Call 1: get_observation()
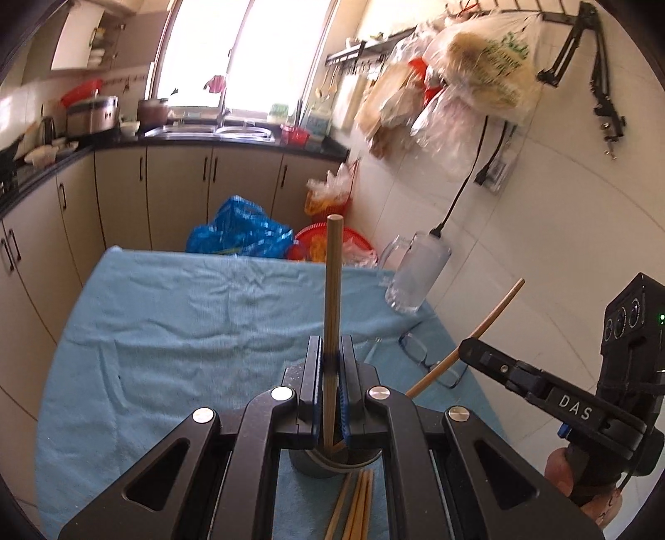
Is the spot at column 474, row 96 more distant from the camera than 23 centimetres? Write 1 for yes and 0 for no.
1
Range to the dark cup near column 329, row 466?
roughly 17.2 centimetres
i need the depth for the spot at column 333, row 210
roughly 119.5 centimetres
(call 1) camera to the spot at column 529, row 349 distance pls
roughly 40.6 centimetres
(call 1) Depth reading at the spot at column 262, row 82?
roughly 134.7 centimetres
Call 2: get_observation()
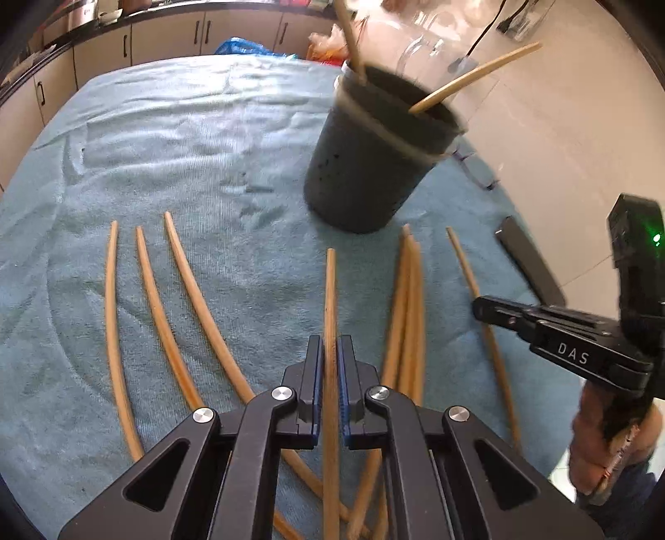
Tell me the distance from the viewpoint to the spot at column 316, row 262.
roughly 16.1 centimetres
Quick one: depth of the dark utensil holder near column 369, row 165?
roughly 13.0 centimetres
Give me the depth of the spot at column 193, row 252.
roughly 13.7 centimetres
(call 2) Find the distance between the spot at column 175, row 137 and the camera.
roughly 17.1 centimetres
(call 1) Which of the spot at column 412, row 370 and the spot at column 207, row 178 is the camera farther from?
the spot at column 207, row 178
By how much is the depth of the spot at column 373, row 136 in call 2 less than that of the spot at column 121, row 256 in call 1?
26.7 centimetres
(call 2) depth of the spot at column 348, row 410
roughly 7.5 centimetres
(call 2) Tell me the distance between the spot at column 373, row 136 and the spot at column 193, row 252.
roughly 11.9 centimetres
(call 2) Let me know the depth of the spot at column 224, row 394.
roughly 10.9 centimetres
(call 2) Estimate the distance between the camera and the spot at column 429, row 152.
roughly 11.8 centimetres
